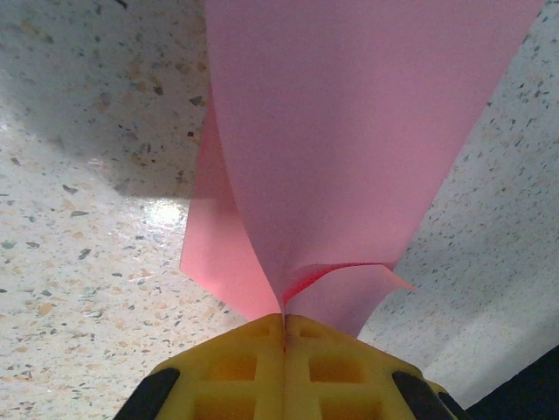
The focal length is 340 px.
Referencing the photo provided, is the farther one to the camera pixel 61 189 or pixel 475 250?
pixel 475 250

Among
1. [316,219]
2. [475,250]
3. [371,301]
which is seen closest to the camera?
[316,219]

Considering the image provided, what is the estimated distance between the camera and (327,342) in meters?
0.07

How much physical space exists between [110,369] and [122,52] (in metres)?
0.12

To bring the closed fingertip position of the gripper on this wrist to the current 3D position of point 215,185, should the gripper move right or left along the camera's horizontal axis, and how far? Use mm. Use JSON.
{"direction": "left", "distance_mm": 19}

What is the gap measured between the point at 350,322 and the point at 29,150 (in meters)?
0.15

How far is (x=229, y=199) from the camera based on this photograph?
0.10m

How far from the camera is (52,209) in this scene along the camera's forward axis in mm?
83

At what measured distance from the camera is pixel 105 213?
8.9cm

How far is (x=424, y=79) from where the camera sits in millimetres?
98

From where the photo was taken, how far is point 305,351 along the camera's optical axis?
71mm

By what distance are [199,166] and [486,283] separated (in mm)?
221

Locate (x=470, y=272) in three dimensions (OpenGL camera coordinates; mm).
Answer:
(116, -38, -205)

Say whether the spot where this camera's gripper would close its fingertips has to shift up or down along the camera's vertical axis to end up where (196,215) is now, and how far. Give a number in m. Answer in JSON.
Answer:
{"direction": "up", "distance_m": 0.032}

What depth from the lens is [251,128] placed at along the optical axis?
8.8 centimetres

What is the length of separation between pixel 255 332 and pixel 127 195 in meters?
0.05

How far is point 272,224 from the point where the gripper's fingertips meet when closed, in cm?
3.5

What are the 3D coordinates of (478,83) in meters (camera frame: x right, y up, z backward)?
(0.064, 0.040, -0.108)

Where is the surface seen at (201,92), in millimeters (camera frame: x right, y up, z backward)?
(-18, 27, -79)

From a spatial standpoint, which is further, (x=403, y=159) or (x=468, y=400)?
(x=468, y=400)

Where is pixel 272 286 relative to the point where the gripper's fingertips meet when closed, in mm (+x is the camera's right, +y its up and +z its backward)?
(-4, 5, -38)

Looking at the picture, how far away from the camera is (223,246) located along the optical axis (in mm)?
111

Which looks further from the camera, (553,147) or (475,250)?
(475,250)

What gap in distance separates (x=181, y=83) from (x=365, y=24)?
47 millimetres

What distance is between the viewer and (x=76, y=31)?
0.06 metres

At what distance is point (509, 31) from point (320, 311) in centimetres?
12.3

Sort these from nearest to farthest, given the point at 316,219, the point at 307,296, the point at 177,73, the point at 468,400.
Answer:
1. the point at 177,73
2. the point at 316,219
3. the point at 307,296
4. the point at 468,400
